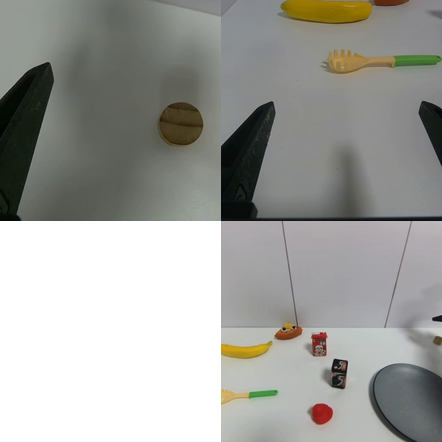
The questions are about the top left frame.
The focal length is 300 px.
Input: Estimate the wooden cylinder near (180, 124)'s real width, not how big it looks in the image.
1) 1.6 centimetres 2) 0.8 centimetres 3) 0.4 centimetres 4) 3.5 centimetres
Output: 4) 3.5 centimetres
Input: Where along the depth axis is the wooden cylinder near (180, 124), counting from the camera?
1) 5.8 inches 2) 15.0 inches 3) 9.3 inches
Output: 3) 9.3 inches
